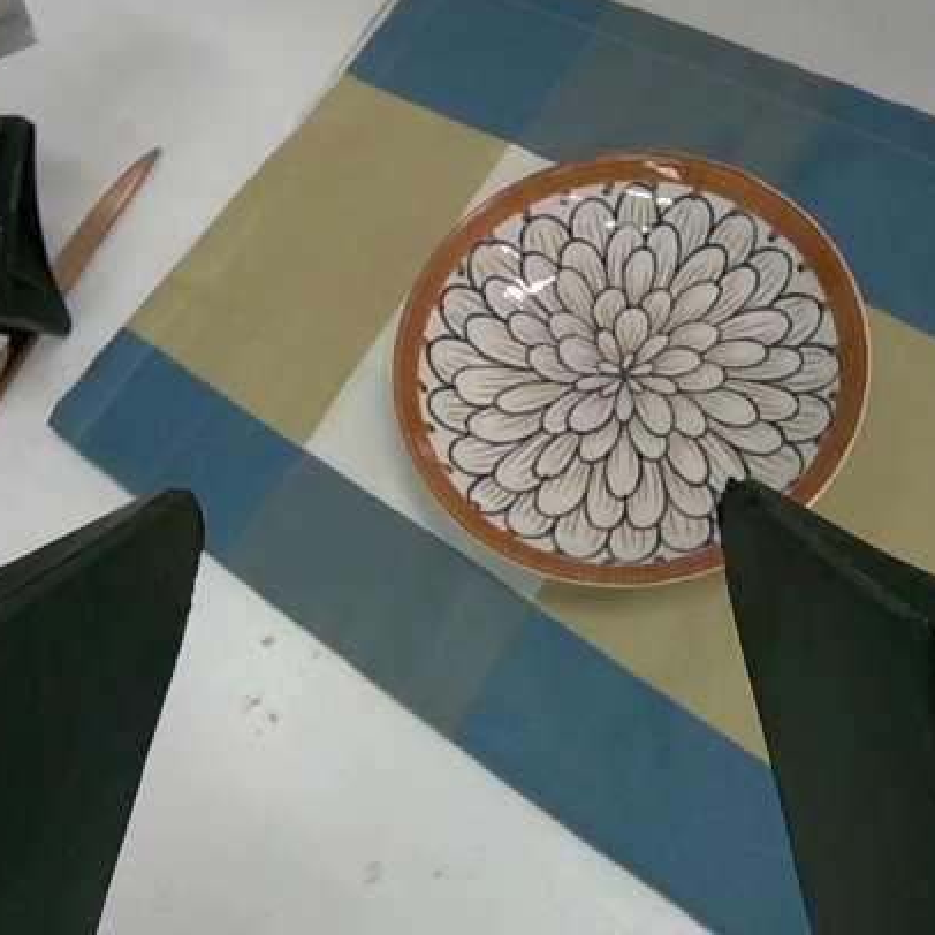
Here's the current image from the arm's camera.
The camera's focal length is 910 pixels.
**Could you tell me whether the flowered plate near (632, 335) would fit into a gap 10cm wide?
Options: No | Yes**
No

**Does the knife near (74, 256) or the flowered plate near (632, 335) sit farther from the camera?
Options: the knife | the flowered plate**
the knife

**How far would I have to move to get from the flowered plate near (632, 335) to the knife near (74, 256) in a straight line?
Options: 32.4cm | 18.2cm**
32.4cm

